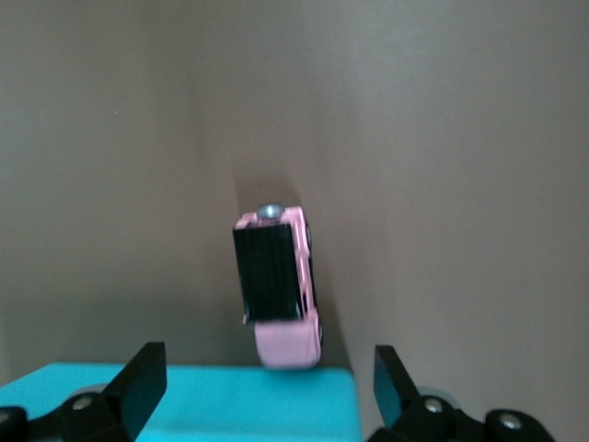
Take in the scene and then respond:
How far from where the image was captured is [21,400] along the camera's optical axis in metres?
0.272

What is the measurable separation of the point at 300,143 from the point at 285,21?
9.2cm

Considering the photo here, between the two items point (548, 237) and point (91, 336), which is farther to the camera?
point (91, 336)

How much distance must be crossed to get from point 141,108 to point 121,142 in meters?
0.034

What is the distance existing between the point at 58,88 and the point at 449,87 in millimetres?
321

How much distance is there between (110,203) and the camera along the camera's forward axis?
0.309 m

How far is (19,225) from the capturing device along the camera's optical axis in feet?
1.066

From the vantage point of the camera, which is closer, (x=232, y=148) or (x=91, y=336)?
(x=232, y=148)

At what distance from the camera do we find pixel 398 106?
10.41 inches

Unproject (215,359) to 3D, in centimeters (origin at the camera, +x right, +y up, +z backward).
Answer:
(-7.0, -11.9, -30.8)

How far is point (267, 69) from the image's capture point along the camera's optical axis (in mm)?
276

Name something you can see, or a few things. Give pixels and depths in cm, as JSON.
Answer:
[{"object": "jeep", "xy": [277, 288], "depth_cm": 23.7}]

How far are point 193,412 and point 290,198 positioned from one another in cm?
16.6

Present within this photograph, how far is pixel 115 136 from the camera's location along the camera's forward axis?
30.1 centimetres

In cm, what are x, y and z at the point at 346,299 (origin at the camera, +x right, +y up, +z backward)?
(4.0, -6.2, -28.6)

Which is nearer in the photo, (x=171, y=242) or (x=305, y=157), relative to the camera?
(x=305, y=157)

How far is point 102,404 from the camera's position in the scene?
0.107 metres

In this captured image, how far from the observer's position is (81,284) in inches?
12.65
